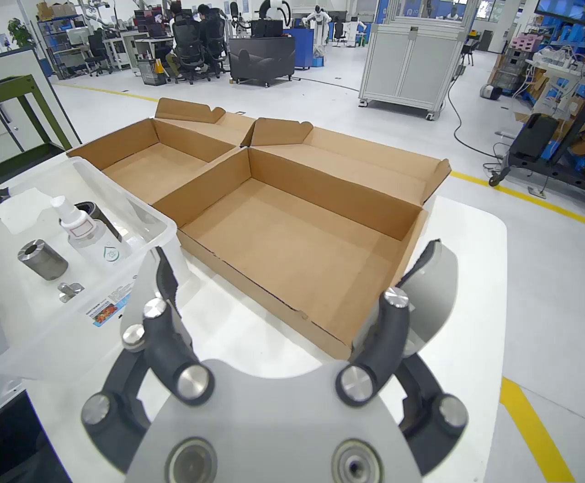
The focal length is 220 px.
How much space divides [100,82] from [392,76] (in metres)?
5.474

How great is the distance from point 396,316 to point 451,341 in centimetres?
24.3

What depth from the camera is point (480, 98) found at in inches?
122.80

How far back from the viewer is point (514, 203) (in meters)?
1.385

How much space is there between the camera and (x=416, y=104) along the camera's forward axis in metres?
2.489

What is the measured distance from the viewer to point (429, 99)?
7.788 ft

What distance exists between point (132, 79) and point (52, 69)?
178.0cm

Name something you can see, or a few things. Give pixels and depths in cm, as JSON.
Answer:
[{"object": "bottle", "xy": [76, 223], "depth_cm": 22.2}]

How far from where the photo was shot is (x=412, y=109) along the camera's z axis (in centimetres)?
274.4

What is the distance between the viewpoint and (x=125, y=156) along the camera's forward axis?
53.5 centimetres

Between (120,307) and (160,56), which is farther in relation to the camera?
(160,56)

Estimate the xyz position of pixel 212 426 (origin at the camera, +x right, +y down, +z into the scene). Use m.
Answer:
(-0.017, 0.046, 0.050)

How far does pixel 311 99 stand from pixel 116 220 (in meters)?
3.312

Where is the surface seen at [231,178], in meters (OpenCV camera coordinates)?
(-0.098, -0.105, 0.416)

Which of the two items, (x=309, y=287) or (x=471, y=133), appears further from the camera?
(x=471, y=133)

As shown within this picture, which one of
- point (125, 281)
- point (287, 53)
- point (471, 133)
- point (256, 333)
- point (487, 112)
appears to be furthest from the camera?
point (287, 53)

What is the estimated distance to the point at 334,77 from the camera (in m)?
4.146

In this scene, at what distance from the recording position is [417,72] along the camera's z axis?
229.9cm
